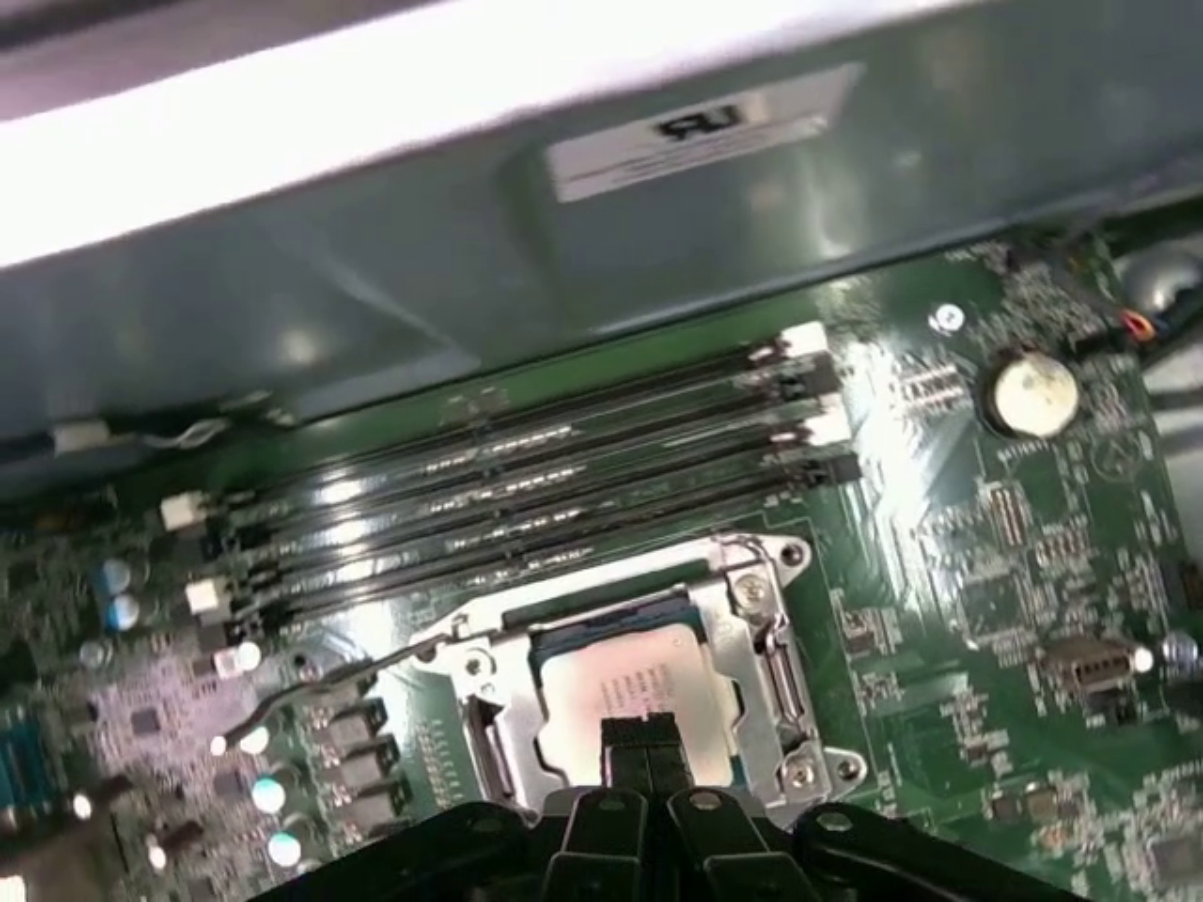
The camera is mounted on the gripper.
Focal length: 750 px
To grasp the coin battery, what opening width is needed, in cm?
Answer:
2.3 cm
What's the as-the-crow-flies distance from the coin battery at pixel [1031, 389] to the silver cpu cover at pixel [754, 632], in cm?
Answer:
8.8 cm
